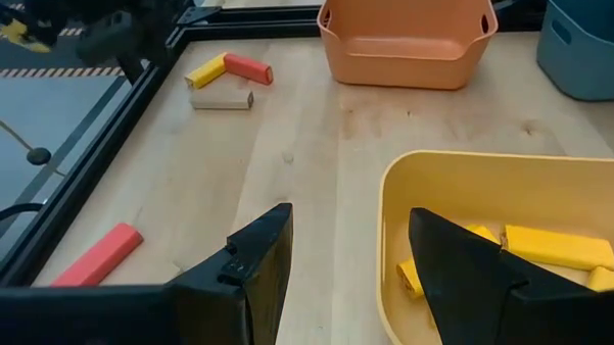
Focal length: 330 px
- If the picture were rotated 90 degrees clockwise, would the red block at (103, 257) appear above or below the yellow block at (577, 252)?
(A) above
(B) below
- A
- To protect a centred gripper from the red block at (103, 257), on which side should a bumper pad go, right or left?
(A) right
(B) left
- B
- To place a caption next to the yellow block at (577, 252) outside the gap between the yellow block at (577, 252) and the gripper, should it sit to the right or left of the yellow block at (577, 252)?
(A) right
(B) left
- A
